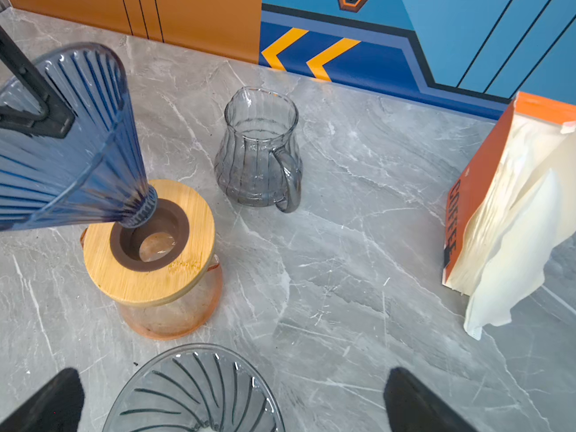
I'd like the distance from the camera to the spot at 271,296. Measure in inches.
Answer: around 12.1 in
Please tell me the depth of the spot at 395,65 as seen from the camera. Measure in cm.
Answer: around 50.5 cm
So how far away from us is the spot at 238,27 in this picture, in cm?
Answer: around 51.0 cm
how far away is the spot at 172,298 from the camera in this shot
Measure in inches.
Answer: around 7.8 in
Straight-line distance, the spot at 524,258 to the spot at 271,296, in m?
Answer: around 0.211 m
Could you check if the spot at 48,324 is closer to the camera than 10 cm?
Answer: no
